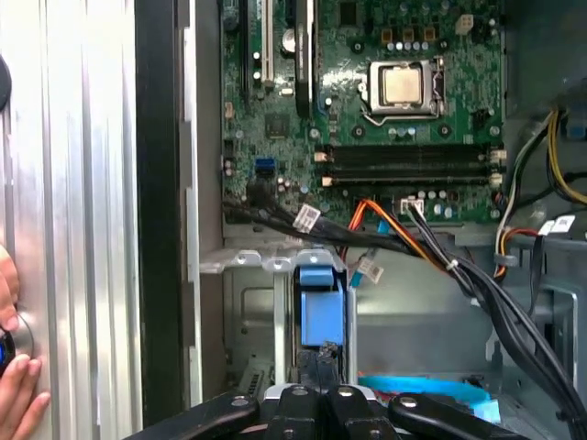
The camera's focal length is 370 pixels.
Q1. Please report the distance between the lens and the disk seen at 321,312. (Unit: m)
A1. about 0.182 m

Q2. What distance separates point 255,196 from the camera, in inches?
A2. about 11.1 in

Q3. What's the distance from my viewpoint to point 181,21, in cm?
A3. about 16.8 cm

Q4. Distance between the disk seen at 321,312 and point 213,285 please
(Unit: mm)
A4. about 139 mm

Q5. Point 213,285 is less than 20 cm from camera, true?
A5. no

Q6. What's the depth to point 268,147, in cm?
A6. about 31.9 cm

